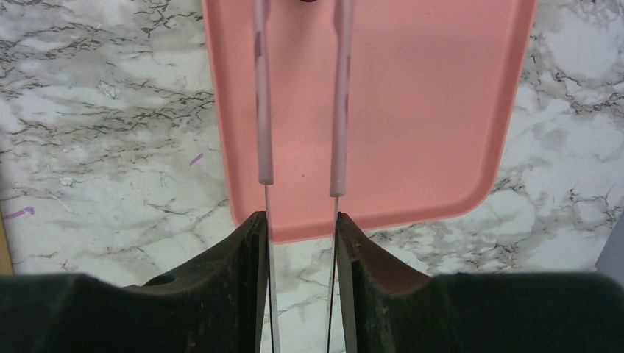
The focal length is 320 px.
What's the camera depth reading for the point at (169, 110) in m? Approx. 0.205 metres.
Depth to the point at (454, 45), please. Measure in m. Approx. 0.227 metres.
Depth estimate for the point at (225, 85), please. Measure in m. Approx. 0.201 metres.
How far into the scene is the point at (96, 112), counting from the camera in m? Approx. 0.195 metres.
How far away from the viewer does the point at (218, 140) sit in m? Approx. 0.220 metres.
